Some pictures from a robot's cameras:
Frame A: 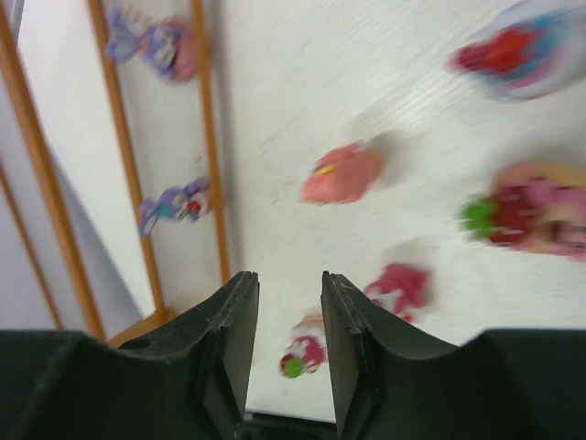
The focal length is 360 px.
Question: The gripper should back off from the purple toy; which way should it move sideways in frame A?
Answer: right

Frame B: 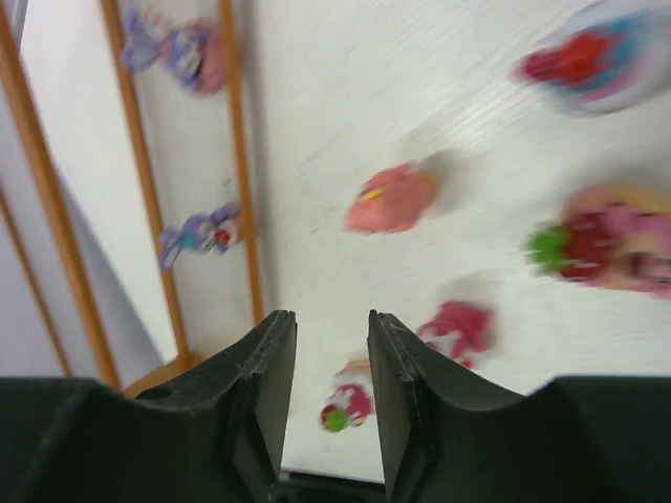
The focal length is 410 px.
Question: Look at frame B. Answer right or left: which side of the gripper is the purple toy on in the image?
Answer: left

